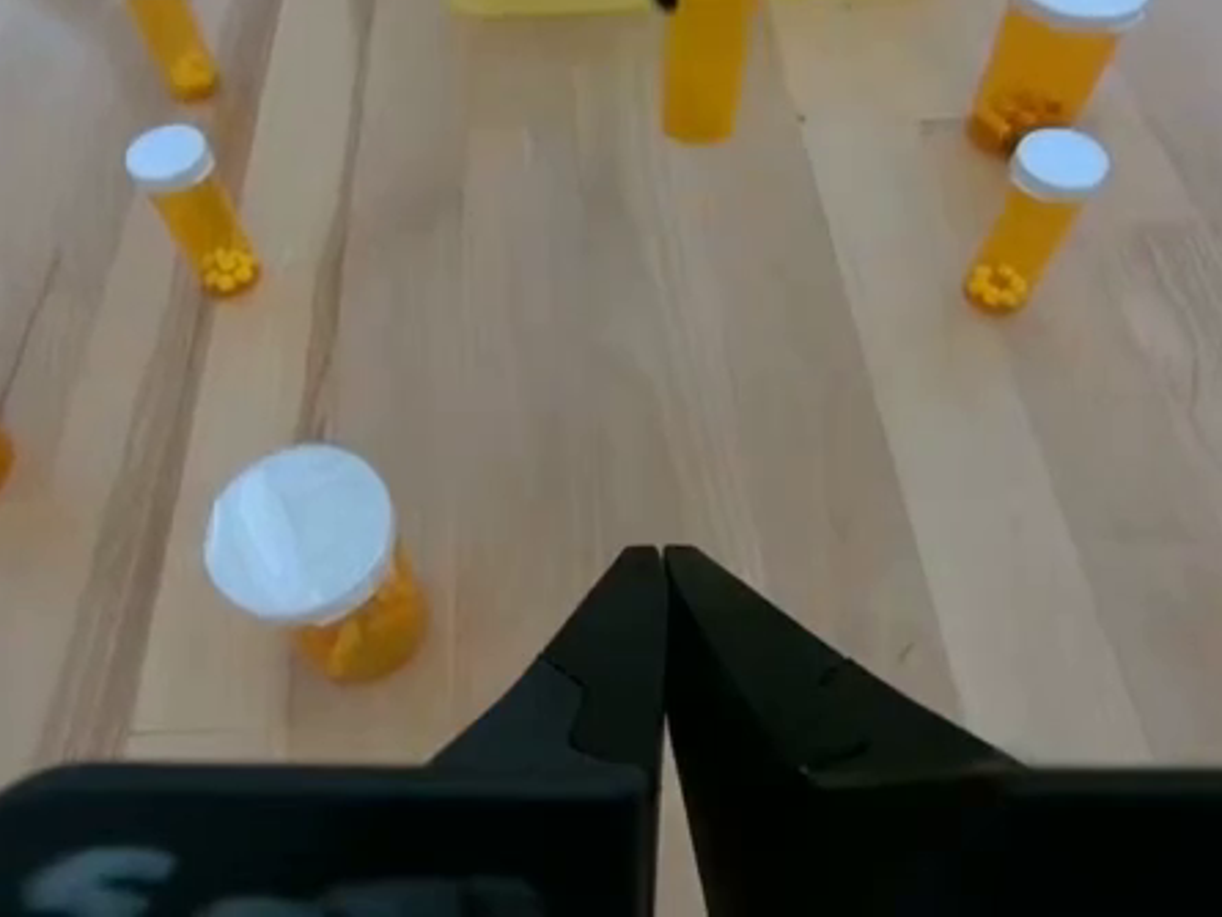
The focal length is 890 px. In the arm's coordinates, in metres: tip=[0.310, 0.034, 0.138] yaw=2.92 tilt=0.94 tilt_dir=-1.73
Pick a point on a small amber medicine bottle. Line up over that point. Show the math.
Small amber medicine bottle: pixel (171, 163)
Where the gripper would land: (657, 802)
Error right in the picture ≈ -0.150 m
Error up in the picture ≈ 0.184 m
Picture right, in the arm's axes = (cos(yaw), sin(yaw)) = (cos(2.92), sin(2.92)) = (-0.976, 0.220)
Picture up, in the arm's axes = (-sin(yaw), cos(yaw)) = (-0.220, -0.976)
Move = error right · picture right + error up · picture up = -0.150 · (-0.976, 0.220) + 0.184 · (-0.220, -0.976) = (0.106, -0.213) m
New position = tip + move = (0.310, 0.034) + (0.106, -0.213) = (0.416, -0.179) m
Length of the move = √(0.106² + (-0.213)²) = 0.238 m
Lined up to begin with (within 0.02 m)? 0.238 ≥ 0.02, so no
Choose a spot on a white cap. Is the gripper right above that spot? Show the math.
White cap: pixel (300, 534)
Where the gripper would land: (657, 802)
Error right in the picture ≈ -0.082 m
Error up in the picture ≈ 0.048 m
Picture right, in the arm's axes = (cos(yaw), sin(yaw)) = (cos(2.92), sin(2.92)) = (-0.976, 0.220)
Picture up, in the arm's axes = (-sin(yaw), cos(yaw)) = (-0.220, -0.976)
Move = error right · picture right + error up · picture up = -0.082 · (-0.976, 0.220) + 0.048 · (-0.220, -0.976) = (0.069, -0.065) m
New position = tip + move = (0.310, 0.034) + (0.069, -0.065) = (0.379, -0.031) m
Length of the move = √(0.069² + (-0.065)²) = 0.095 m
Lined up (within 0.02 m)? 0.095 ≥ 0.02, so no
